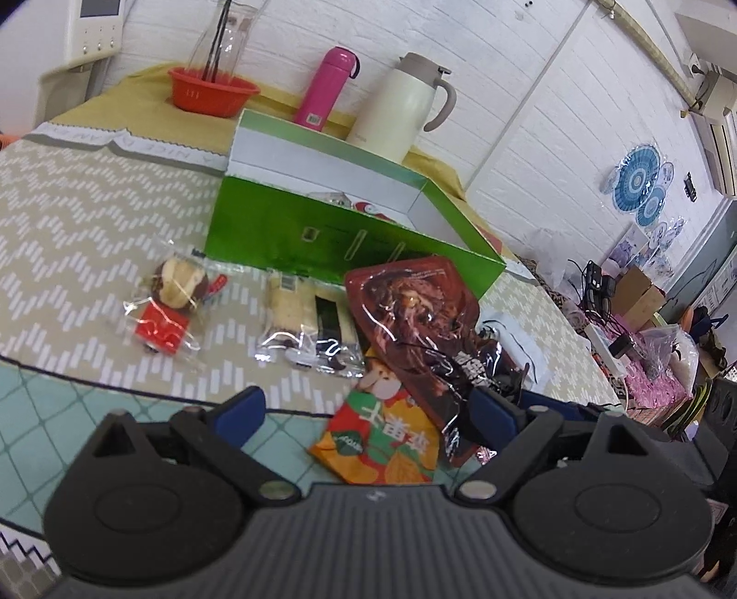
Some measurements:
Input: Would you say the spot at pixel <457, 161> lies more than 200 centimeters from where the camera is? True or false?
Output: False.
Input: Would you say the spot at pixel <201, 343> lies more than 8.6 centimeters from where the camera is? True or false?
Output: True.
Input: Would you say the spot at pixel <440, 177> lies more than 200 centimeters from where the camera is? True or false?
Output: False.
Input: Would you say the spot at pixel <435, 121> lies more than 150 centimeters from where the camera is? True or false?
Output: False.
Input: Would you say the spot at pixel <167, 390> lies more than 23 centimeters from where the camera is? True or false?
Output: False.
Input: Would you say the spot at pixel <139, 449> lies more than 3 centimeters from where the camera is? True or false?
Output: True.
